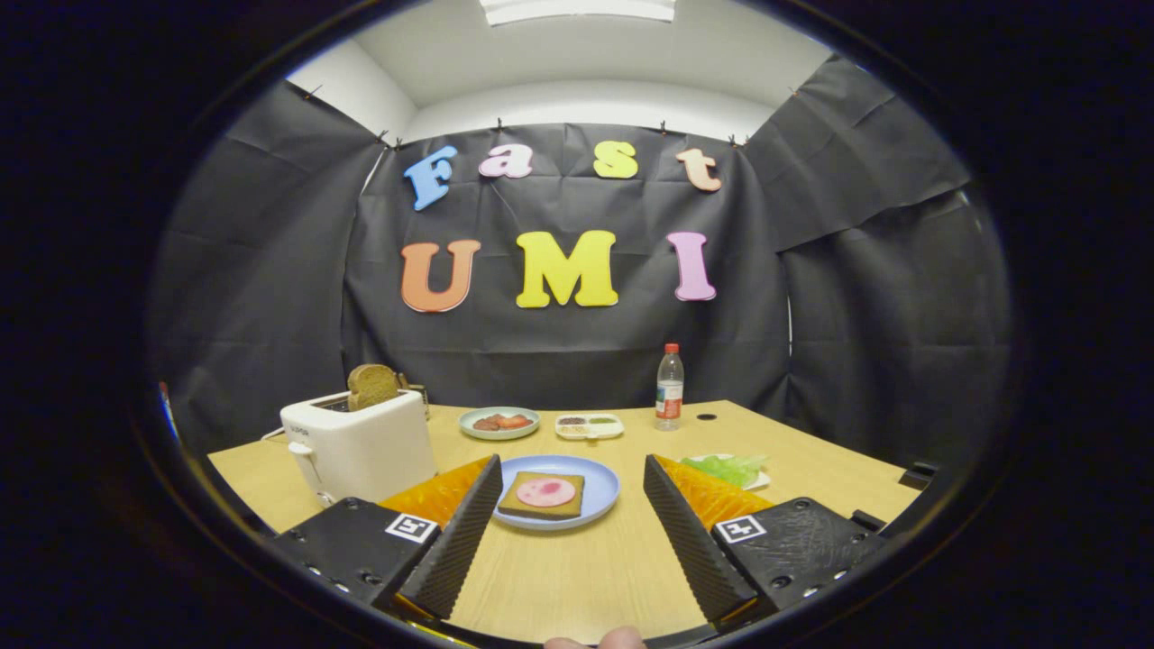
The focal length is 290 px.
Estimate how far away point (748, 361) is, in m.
1.019
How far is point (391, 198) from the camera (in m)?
0.911
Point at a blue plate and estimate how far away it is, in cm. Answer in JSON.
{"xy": [601, 491], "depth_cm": 34.7}
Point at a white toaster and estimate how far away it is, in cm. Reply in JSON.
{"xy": [360, 446], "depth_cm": 20.6}
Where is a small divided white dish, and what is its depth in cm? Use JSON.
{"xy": [589, 425], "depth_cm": 67.5}
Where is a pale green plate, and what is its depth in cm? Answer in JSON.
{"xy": [499, 424], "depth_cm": 64.1}
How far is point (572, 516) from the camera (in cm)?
28.1
